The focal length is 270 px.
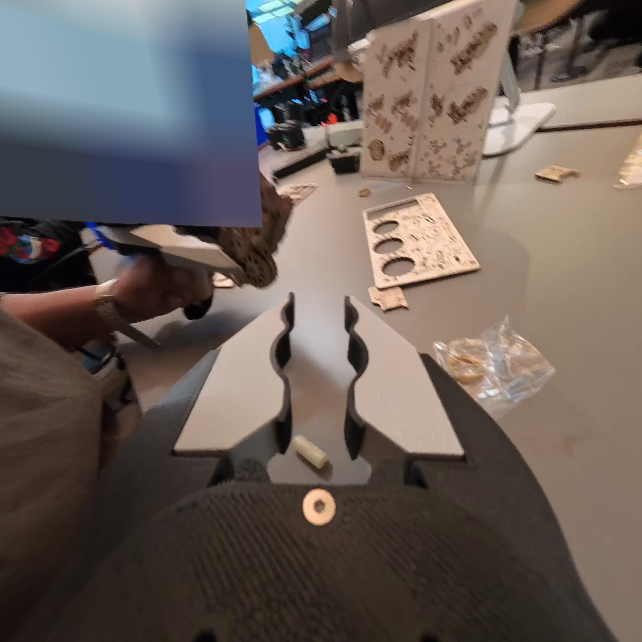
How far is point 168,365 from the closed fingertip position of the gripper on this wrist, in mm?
228

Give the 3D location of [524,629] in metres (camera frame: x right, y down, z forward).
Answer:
(0.028, 0.043, 0.038)

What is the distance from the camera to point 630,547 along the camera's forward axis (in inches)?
4.32

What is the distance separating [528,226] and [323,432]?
0.263 m

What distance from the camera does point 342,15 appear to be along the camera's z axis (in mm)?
393

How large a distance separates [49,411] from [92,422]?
0.107 feet

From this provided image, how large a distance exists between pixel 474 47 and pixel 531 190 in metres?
0.160

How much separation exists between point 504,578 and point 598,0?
1948 mm

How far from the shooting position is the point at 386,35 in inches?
12.80

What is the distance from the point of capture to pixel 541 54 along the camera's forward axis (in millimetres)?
2140

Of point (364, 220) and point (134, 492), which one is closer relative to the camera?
point (134, 492)

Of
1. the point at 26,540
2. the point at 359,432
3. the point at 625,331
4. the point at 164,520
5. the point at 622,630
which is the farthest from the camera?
the point at 625,331

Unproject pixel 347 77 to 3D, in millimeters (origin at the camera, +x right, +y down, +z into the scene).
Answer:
(43, -393, 435)

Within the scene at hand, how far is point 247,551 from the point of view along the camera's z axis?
0.044m

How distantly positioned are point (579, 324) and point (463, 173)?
9.62 inches

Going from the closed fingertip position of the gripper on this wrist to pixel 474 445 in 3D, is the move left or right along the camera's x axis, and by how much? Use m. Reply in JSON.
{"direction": "right", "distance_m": 0.037}

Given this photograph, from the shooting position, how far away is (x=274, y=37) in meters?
2.721

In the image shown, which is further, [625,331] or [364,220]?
[364,220]

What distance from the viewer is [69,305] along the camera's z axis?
295 millimetres

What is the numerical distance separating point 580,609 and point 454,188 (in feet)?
1.279

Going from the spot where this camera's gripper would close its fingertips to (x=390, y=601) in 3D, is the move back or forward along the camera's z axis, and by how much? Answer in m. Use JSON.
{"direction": "back", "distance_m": 0.113}

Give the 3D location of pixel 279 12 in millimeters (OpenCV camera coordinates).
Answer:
(-617, -4571, 3992)

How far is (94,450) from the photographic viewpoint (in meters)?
0.195

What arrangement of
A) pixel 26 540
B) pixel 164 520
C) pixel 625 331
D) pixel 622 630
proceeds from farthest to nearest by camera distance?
pixel 625 331 → pixel 26 540 → pixel 622 630 → pixel 164 520

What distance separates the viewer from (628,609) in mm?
100

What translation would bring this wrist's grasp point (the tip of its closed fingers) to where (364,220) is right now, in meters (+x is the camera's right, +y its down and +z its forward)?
(0.057, -0.118, 0.202)
